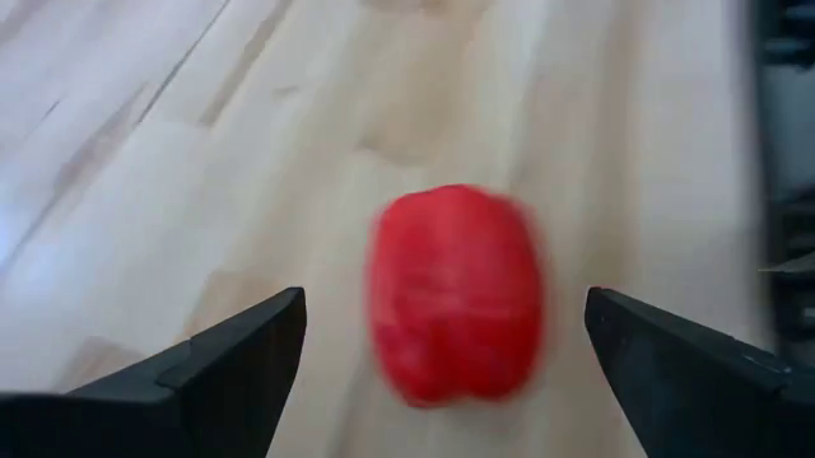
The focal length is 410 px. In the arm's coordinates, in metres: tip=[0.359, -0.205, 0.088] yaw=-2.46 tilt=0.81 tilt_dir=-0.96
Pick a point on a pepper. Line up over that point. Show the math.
Pepper: pixel (459, 293)
Going straight down, the gripper lands at: (427, 345)
Gap right in the picture ≈ 0.012 m
Gap up in the picture ≈ 0.020 m
Picture right, in the arm's axes = (cos(yaw), sin(yaw)) = (cos(-2.46), sin(-2.46)) = (-0.777, -0.630)
Picture up, in the arm's axes = (-sin(yaw), cos(yaw)) = (0.630, -0.777)
Move = gap right · picture right + gap up · picture up = 0.012 · (-0.777, -0.630) + 0.020 · (0.630, -0.777) = (0.003, -0.023) m
Target = tip + move = (0.359, -0.205) + (0.003, -0.023) = (0.362, -0.228) m
Length of the move = √(0.003² + (-0.023)²) = 0.023 m
Already lined up (within 0.02 m)? 0.023 ≥ 0.02, so no
